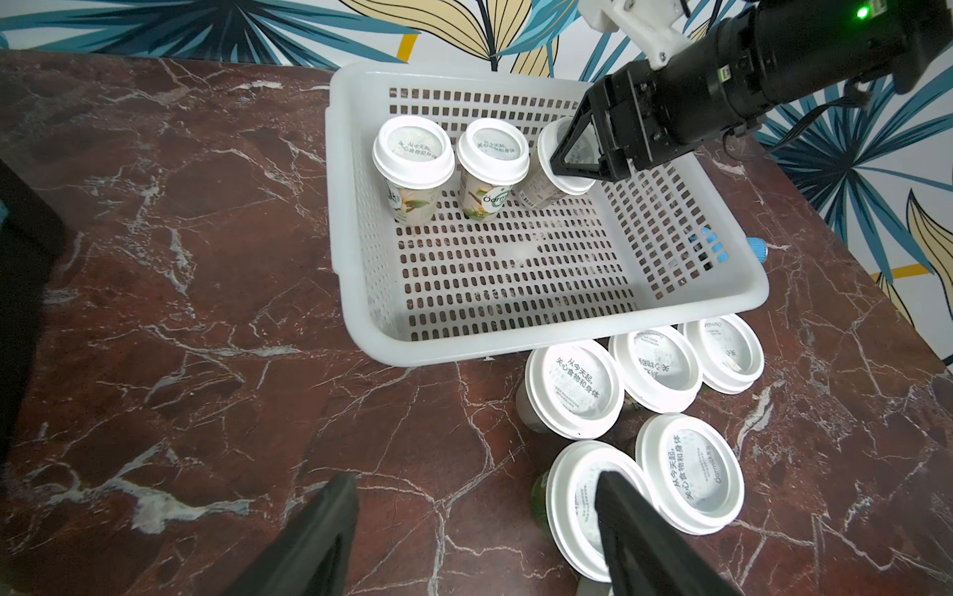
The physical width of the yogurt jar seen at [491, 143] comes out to 2.6 inches.
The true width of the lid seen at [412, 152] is 2.7 inches.
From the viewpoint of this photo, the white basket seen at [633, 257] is 15.5 inches away.
